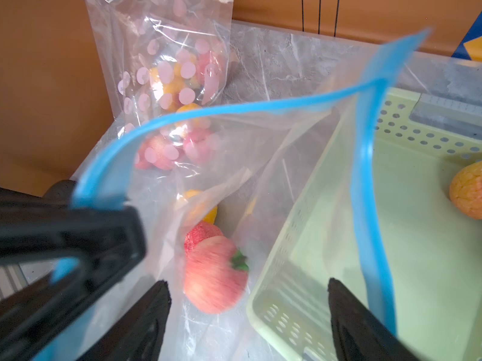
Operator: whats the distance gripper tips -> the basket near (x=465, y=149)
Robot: 313 millimeters
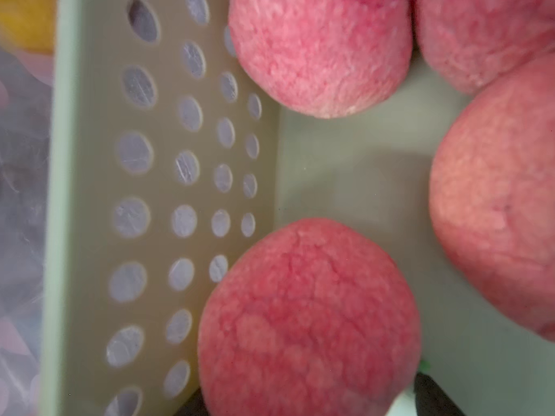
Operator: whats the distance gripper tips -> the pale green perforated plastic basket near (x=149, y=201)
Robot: 78 millimeters
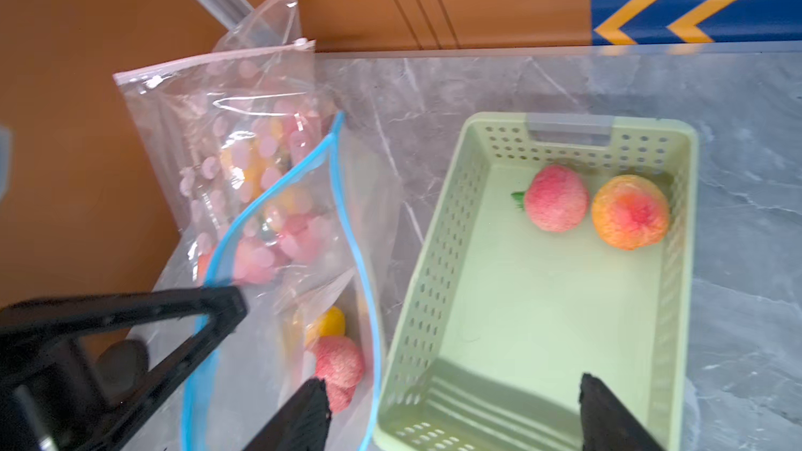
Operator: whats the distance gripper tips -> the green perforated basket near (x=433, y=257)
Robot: 253 millimeters
